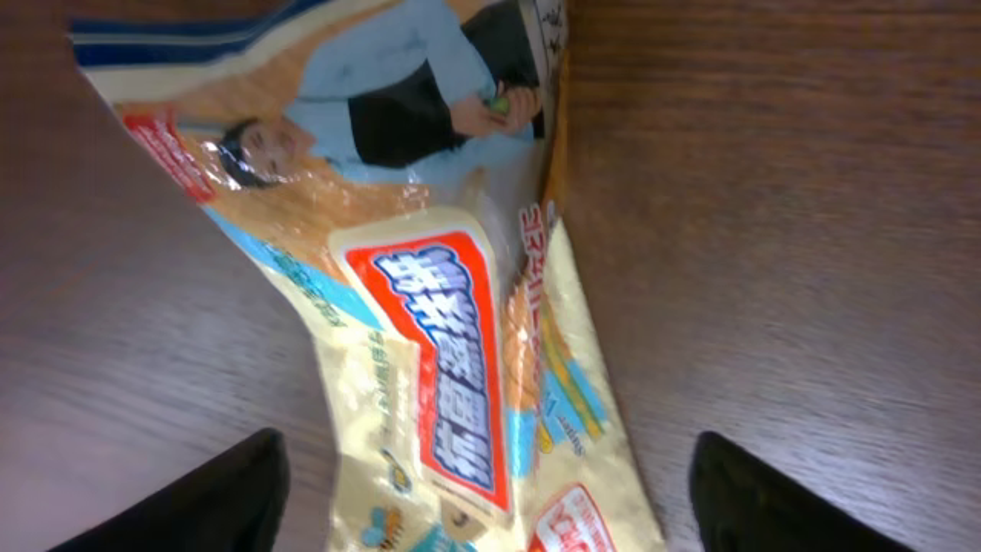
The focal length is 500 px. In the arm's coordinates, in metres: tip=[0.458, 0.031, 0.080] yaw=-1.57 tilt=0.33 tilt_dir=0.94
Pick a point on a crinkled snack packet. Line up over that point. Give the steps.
Crinkled snack packet: at (348, 121)
Where the gripper would land: (528, 369)
Error right in the image ≈ -0.042 m
Error up in the image ≈ 0.064 m
Image right, in the arm's axes = (cos(yaw), sin(yaw)) = (cos(-1.57), sin(-1.57)) = (0.001, -1.000)
Image up, in the arm's axes = (-sin(yaw), cos(yaw)) = (1.000, 0.001)
Move = error right × image right + error up × image up = -0.042 × (0.001, -1.000) + 0.064 × (1.000, 0.001) = (0.064, 0.042) m
Target = tip + move = (0.458, 0.031) + (0.064, 0.042) = (0.522, 0.073) m
Length of the move = √(0.064² + 0.042²) = 0.077 m
Already lined up (within 0.02 m)? 0.077 ≥ 0.02, so no
